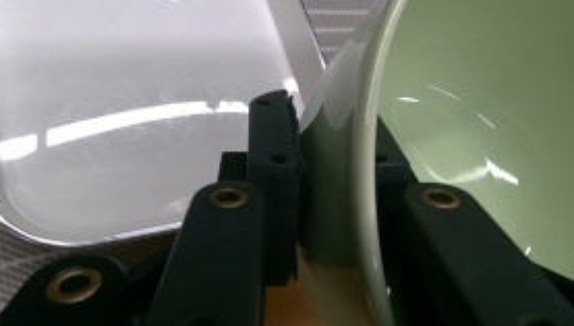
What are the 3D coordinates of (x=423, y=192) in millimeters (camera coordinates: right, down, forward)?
(22, 5, 74)

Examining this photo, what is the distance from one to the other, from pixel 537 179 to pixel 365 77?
9.7cm

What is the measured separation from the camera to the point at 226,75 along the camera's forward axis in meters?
0.209

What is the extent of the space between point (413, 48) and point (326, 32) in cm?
12.4

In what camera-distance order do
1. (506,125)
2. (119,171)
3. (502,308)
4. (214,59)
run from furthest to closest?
(214,59)
(119,171)
(506,125)
(502,308)

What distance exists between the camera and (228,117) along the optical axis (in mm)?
202

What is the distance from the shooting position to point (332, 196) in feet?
0.256

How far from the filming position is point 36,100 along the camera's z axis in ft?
0.536

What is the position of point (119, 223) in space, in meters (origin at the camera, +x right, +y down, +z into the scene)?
(-0.061, 0.022, 0.164)

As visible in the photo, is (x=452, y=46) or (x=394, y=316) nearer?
(x=394, y=316)

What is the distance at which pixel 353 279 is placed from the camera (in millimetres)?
73

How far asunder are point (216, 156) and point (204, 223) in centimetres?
12.7

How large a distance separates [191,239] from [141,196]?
116mm

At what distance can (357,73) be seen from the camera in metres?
0.075

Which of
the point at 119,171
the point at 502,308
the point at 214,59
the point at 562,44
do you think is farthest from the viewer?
the point at 214,59

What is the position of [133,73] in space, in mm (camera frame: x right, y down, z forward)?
(-65, -38, 186)

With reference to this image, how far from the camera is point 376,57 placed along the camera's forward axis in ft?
0.242

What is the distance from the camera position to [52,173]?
158mm

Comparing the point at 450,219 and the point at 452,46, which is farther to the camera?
the point at 452,46

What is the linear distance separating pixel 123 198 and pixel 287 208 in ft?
0.352

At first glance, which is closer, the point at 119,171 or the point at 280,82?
the point at 119,171

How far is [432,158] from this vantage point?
16.8 cm

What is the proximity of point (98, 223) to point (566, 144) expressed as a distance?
154 millimetres
